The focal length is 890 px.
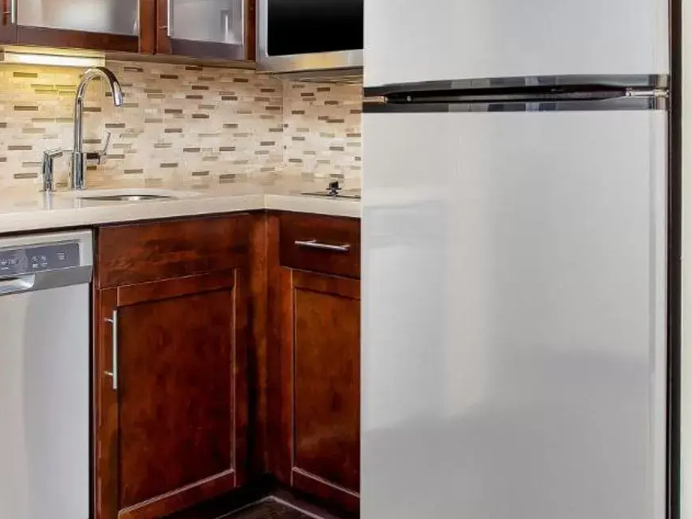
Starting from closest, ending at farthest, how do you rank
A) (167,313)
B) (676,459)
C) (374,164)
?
1. (676,459)
2. (374,164)
3. (167,313)

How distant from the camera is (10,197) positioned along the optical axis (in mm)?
2600

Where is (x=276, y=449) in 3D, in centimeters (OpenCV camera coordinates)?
(-21, 58, 273)

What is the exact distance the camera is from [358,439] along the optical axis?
97.5 inches

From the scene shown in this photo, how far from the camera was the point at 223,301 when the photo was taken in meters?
2.60

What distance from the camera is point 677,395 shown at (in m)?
1.67

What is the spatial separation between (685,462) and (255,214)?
4.77 feet

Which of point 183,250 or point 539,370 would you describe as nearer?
point 539,370

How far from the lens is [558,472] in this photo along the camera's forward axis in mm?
1753

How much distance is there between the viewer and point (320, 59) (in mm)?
2754

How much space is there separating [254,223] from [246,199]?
0.29 feet

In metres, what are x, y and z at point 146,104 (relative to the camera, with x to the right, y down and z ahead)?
(-0.67, -0.53, 3.07)

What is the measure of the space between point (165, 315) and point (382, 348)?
676 millimetres

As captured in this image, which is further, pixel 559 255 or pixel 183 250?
pixel 183 250

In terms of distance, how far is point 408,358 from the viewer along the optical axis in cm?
203

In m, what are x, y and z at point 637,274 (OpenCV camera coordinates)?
(0.54, 0.03, 1.61)

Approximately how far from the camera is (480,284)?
1862 mm

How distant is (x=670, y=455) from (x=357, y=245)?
1.04 meters

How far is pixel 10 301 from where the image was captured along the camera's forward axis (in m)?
2.12

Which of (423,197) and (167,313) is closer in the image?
(423,197)

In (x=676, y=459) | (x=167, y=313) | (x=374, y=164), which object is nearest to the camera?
(x=676, y=459)

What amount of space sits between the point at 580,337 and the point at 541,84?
501 millimetres

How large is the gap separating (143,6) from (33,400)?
1201mm
